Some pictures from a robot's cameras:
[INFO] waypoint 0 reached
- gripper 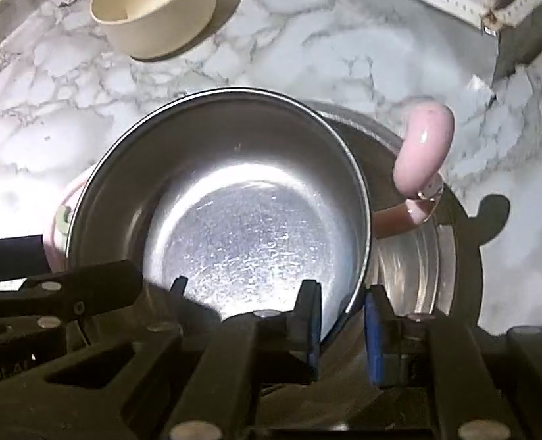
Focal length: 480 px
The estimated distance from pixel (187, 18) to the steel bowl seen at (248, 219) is 256 mm.
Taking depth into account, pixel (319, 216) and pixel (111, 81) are 314 mm apart.
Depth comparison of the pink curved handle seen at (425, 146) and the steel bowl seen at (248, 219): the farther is the steel bowl.
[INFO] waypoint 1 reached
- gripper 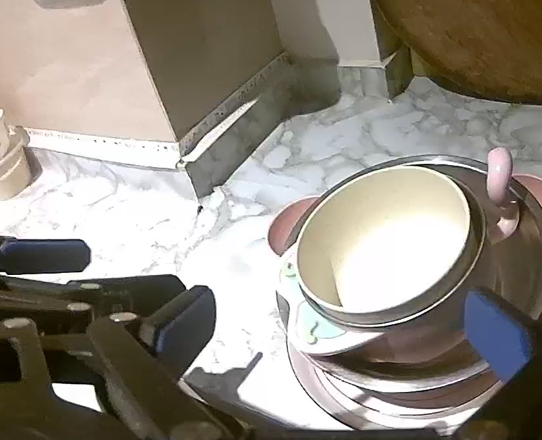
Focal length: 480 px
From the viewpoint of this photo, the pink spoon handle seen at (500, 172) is 286 mm away.
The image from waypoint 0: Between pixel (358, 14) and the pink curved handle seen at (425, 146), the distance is 263 mm.
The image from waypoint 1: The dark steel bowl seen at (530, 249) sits 288 mm from the camera.
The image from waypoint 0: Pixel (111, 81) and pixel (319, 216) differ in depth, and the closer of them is pixel (319, 216).
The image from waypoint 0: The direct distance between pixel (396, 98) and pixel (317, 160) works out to 171 mm.
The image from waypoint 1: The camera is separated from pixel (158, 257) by 531 mm.
